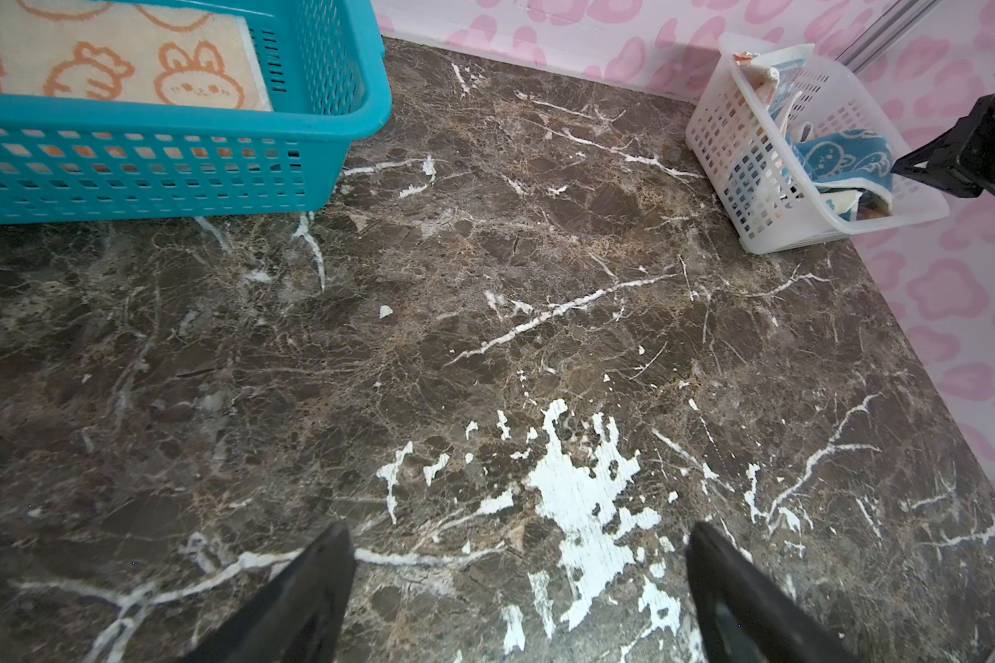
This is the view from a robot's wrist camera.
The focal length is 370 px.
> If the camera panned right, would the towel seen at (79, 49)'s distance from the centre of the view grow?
yes
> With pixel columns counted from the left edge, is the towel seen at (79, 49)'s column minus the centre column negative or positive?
negative
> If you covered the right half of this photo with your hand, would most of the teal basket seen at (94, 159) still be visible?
yes
